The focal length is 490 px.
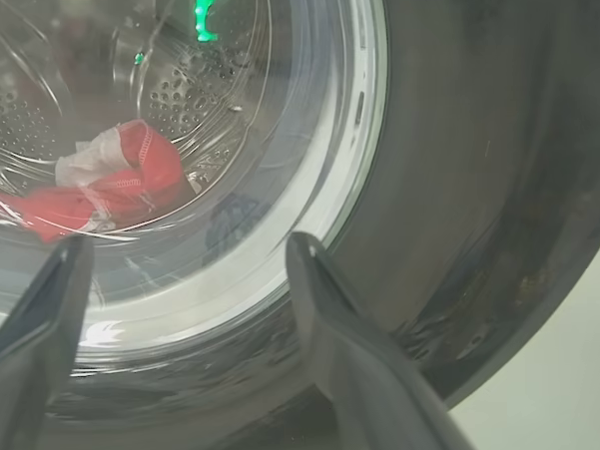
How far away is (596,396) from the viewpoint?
37.28 inches

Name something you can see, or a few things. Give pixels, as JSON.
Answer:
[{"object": "washing machine door", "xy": [506, 101]}, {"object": "clothes", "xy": [107, 190]}]

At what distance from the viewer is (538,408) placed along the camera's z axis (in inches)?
34.75

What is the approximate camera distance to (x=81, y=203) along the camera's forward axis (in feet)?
1.241

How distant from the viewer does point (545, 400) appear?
0.905m
